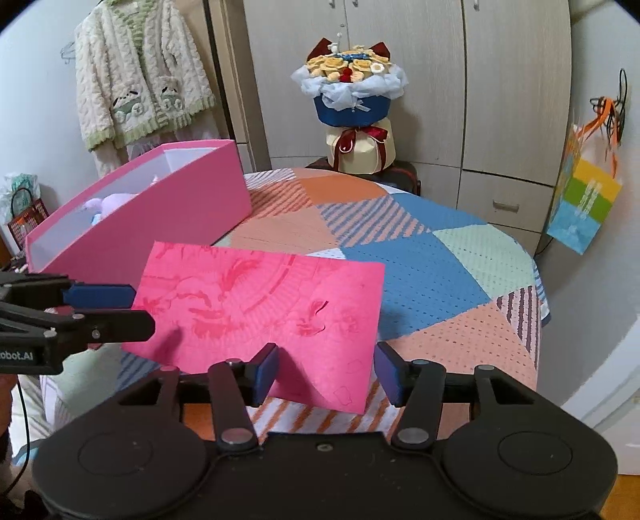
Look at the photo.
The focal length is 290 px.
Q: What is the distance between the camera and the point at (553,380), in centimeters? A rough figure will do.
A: 57 cm
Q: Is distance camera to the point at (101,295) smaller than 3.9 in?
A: no
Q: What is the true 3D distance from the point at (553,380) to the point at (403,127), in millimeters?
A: 850 mm
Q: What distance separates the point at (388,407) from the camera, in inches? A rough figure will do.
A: 7 in
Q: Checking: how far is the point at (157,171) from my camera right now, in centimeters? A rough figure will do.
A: 43 cm
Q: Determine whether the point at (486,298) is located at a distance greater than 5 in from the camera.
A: yes
